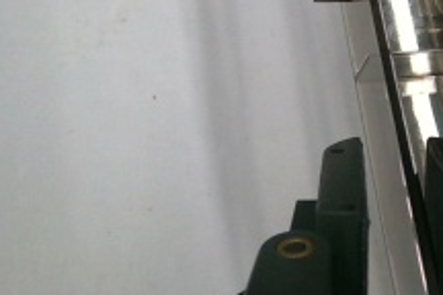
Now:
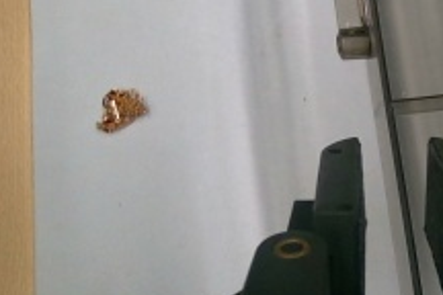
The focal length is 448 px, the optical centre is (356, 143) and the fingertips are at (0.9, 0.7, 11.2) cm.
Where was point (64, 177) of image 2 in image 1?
out of view
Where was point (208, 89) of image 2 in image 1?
[26, 87]
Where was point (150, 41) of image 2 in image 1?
out of view
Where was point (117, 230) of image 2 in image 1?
out of view
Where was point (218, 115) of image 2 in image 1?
[38, 120]
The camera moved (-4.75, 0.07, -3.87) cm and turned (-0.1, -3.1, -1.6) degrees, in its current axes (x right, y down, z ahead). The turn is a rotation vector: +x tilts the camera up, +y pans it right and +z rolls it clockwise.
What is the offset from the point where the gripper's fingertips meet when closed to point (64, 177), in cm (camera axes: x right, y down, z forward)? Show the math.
Same point in image 1: out of view, so can't triangulate
Depth by eye ≈ 20.3 cm
Right of the camera ≈ -13.4 cm
Down from the camera ≈ 1.6 cm
Offset = (right, down, depth) - fingertips = (-13.4, 1.6, 20.3) - (0.9, 0.7, 11.2) = (-14.3, 0.9, 9.1) cm
Would closing now pinch that exact spot? no
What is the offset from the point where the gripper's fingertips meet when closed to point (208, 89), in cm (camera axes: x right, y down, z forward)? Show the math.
Same point in image 1: (26, 87)
Lens distortion: small
Without the rotation = (26, 87) rotated by (0.1, 3.1, 1.6) degrees = (64, 80)
Disparity in x = 64 - 208 = -144 px
Pixels from centre = 64 - 356 = -292 px
Depth = (focal length · move right - pixels from centre · move ahead) / disparity = (448 · (-4.75) - (-292) · (-3.87)) / (-144) = (-2128 - 1130.04) / (-144) = -3258.04 / (-144) = 22.6 cm
Right of the camera = (x - centre x) · depth / focal length = (208 - 356) · 22.6 / 448 = -7.5 cm
Down from the camera = (y - centre y) · depth / focal length = (89 - 143) · 22.6 / 448 = -2.7 cm
Offset = (right, down, depth) - fingertips = (-7.5, -2.7, 22.6) - (0.9, 0.7, 11.2) = (-8.4, -3.4, 11.4) cm
Would closing now pinch that exact spot? no
